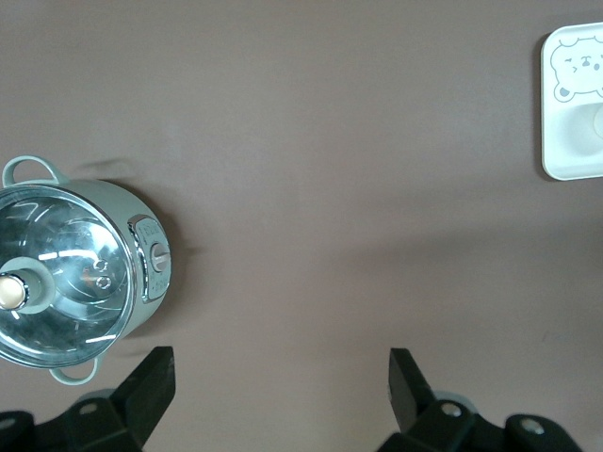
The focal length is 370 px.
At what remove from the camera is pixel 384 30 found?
0.54 meters

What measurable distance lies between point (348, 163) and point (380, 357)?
1.062 feet

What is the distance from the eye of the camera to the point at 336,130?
0.56 meters

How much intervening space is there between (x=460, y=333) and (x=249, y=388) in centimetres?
36.5

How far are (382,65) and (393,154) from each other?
0.439ft

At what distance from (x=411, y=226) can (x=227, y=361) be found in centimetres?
37.7

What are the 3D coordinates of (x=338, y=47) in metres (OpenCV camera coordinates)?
(0.051, -0.273, 0.544)

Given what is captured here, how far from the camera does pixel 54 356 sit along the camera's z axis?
1.593 ft

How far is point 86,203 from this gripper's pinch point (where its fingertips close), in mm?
393

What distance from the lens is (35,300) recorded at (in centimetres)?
42.5

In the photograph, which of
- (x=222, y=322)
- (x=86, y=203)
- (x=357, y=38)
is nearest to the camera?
(x=86, y=203)

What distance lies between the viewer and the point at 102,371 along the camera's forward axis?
0.62m

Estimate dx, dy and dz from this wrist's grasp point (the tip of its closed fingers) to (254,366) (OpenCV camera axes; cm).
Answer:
(-7.3, 16.8, 45.0)

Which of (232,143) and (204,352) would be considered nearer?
(232,143)

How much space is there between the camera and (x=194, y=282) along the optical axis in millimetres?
597

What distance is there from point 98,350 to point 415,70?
59.8cm

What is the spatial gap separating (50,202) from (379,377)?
21.96 inches

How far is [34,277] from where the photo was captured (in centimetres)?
42.4

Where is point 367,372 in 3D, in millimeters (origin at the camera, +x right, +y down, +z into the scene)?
(106, 239, 612)

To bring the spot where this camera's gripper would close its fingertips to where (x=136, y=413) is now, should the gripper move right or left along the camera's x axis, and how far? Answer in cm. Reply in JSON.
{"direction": "left", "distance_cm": 4.5}

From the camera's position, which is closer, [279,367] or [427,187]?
[427,187]

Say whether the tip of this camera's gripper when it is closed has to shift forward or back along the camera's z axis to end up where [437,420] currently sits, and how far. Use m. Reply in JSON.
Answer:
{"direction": "back", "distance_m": 0.063}

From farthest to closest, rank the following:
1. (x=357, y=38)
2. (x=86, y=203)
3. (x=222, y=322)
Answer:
(x=222, y=322)
(x=357, y=38)
(x=86, y=203)

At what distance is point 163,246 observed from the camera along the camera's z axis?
52.1cm

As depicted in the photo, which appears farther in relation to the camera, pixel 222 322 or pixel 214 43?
pixel 222 322

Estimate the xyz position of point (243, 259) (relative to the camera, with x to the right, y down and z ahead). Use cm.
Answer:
(-9.8, 4.7, 59.0)

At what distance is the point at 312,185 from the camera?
1.876 feet
